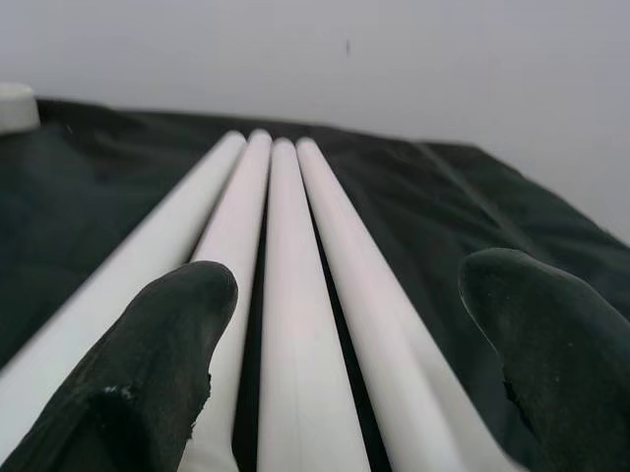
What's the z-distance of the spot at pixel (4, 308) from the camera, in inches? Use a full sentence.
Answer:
Seen from the camera, the spot at pixel (4, 308) lies at a depth of 7.5 inches.
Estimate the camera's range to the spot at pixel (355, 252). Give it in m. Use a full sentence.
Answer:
The range from the camera to the spot at pixel (355, 252) is 0.219 metres.
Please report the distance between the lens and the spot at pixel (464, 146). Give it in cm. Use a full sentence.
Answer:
The depth of the spot at pixel (464, 146) is 53.9 centimetres.
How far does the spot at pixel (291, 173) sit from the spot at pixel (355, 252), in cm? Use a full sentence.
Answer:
Measured in 3D, the distance from the spot at pixel (355, 252) to the spot at pixel (291, 173) is 12.6 centimetres.
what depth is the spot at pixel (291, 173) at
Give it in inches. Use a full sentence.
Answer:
The estimated depth of the spot at pixel (291, 173) from the camera is 12.7 inches.
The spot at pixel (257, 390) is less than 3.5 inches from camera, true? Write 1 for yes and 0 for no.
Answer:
0
